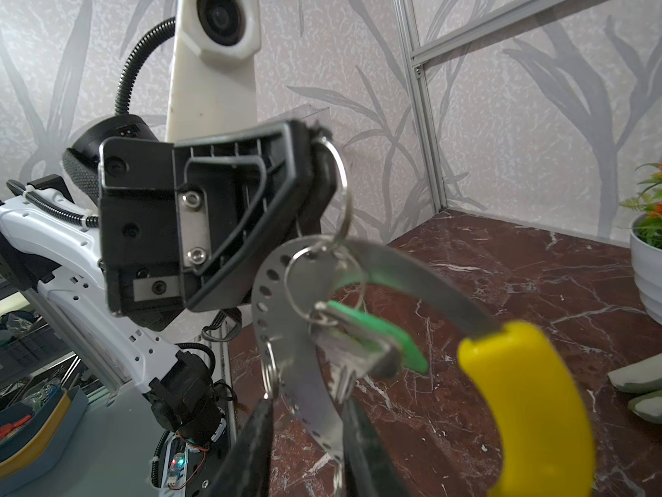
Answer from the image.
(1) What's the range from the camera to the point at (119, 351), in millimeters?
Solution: In this image, the depth of the point at (119, 351) is roughly 351 millimeters.
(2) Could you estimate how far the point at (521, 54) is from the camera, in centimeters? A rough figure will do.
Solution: In this image, the depth of the point at (521, 54) is roughly 57 centimeters.
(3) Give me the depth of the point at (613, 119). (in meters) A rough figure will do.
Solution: Looking through the camera, the point at (613, 119) is about 0.50 meters away.
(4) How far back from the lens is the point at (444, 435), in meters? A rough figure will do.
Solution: The point at (444, 435) lies at roughly 0.36 meters from the camera.
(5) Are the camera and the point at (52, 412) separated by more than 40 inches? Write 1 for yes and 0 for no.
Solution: 0
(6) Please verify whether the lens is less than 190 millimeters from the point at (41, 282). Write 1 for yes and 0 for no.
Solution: 0
